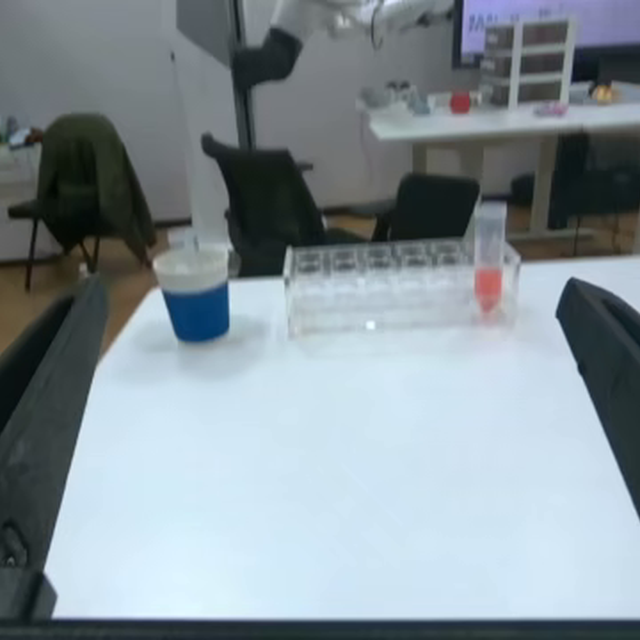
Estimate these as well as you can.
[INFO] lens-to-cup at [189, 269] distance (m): 0.608
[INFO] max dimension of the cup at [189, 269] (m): 0.098
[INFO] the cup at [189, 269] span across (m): 0.064
